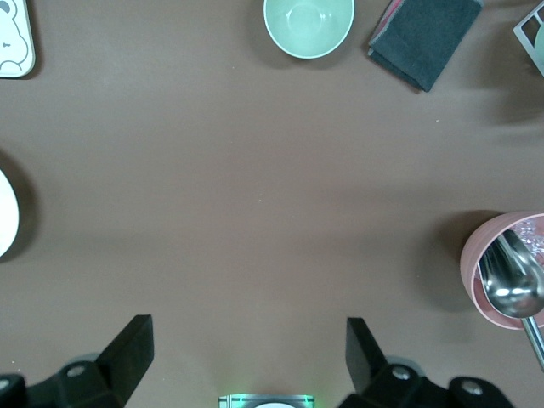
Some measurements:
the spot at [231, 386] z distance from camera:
64.8cm
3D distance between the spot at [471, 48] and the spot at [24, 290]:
84.9cm
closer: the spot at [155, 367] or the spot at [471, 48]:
the spot at [471, 48]
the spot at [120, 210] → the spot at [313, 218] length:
32.5cm
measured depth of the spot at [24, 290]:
58.5cm
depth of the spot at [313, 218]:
56.1cm
